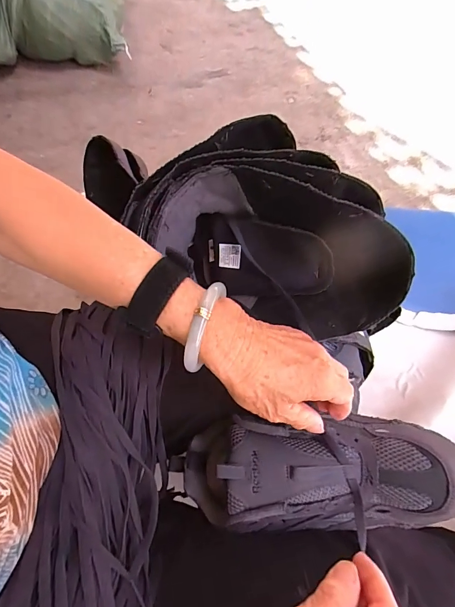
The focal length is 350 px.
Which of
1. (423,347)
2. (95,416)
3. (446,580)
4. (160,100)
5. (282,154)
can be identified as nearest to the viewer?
(95,416)

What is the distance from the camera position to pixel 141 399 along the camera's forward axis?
332 mm

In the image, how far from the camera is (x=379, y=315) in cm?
31.2

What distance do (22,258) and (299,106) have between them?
114.3 centimetres

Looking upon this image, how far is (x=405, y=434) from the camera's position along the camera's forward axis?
326 millimetres

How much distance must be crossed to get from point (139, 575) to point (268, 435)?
14.6 centimetres

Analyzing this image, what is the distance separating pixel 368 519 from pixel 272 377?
199 millimetres

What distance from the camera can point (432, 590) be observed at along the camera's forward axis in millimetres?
360

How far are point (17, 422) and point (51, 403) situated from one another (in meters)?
0.040

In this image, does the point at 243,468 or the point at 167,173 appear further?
the point at 167,173

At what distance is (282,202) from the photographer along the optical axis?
33.1 cm

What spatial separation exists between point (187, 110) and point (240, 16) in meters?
0.769

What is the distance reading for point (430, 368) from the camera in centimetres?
71.4

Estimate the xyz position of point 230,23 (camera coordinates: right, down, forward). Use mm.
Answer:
(14, -1148, 1456)

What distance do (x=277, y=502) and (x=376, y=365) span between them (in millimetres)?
500

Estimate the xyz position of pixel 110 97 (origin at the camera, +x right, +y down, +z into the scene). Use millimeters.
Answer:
(-395, -697, 1200)

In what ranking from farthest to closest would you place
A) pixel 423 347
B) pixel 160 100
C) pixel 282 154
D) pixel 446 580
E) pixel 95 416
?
pixel 160 100, pixel 423 347, pixel 446 580, pixel 282 154, pixel 95 416

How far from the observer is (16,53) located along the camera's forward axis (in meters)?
1.171

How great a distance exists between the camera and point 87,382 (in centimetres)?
30.5

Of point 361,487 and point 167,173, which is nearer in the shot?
point 361,487

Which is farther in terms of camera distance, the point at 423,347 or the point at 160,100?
the point at 160,100

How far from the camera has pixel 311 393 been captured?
9.94 inches

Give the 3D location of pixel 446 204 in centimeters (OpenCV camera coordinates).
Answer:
(60.0, -27.1, 97.4)
